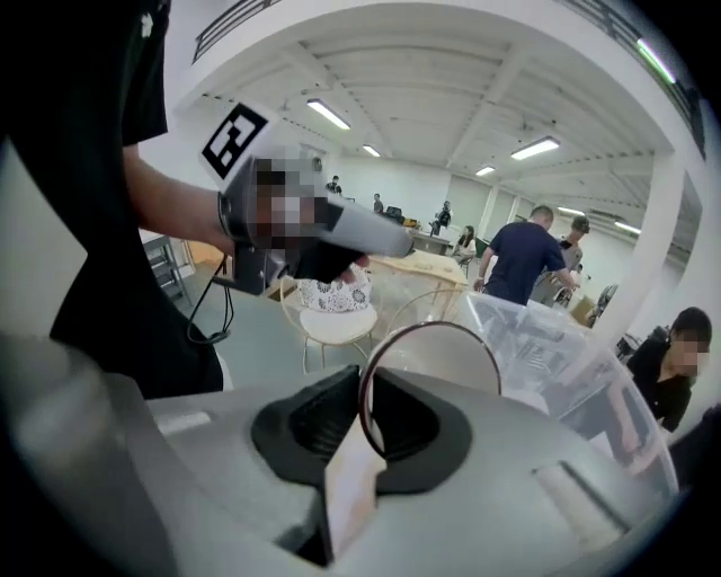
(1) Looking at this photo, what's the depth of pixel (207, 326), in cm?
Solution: 115.5
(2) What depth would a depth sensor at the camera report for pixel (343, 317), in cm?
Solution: 88.9
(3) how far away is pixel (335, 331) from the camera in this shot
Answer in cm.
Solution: 79.1
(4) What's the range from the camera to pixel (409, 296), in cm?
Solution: 262.4
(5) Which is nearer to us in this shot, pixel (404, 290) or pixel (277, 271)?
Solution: pixel (277, 271)
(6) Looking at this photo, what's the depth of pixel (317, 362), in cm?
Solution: 111.2
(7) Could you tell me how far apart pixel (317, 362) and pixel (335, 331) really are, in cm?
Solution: 49.5
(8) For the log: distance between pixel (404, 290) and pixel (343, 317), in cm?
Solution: 205.8
